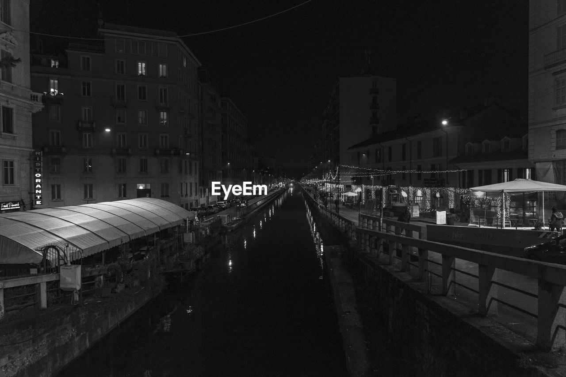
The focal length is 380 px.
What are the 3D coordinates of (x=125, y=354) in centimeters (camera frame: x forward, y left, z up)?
(1244, 511, -539)

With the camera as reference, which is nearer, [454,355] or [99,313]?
[454,355]

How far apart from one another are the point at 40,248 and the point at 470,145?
35733mm

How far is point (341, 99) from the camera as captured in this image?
71.7 metres

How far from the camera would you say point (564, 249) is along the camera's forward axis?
9.22 meters

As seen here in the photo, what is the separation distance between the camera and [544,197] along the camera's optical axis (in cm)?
2456

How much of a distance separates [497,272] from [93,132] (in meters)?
46.7

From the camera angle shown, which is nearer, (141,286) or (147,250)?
(141,286)

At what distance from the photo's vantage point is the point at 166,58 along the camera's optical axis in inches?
1903

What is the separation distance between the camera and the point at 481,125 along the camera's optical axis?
38.5m

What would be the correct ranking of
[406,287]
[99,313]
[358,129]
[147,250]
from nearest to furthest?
1. [406,287]
2. [99,313]
3. [147,250]
4. [358,129]

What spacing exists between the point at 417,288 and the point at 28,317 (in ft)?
31.7

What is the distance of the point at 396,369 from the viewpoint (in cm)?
928

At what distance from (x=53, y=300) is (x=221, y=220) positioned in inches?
1151

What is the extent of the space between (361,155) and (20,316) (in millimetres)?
58793

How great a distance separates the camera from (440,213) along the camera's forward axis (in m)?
28.3

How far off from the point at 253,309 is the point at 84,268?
7.37m

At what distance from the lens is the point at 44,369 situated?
976 centimetres

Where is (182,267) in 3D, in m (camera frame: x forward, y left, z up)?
(21.38, 5.62, -4.42)

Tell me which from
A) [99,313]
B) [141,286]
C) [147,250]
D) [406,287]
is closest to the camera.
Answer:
[406,287]

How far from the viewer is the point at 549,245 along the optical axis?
959cm

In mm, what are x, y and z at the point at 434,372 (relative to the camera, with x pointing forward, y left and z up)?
(7168, -2837, -3454)

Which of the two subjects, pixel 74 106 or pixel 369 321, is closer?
pixel 369 321
